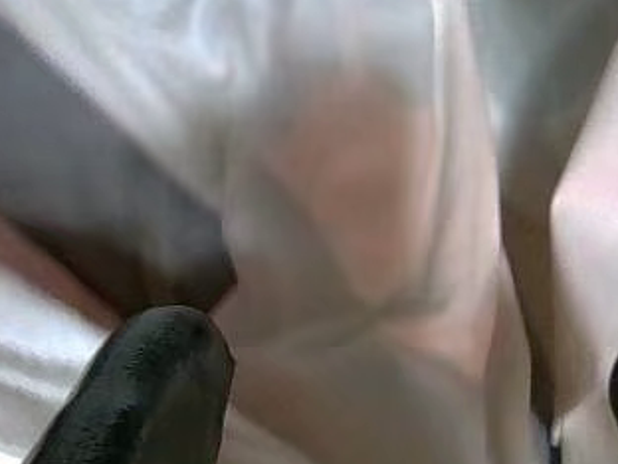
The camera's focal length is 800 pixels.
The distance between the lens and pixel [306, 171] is nineteen centimetres.
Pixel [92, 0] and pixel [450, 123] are nine centimetres apart.
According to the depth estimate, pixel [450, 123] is eighteen centimetres from the camera.
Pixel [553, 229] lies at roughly nineteen centimetres from the camera.
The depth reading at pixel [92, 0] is twenty centimetres.
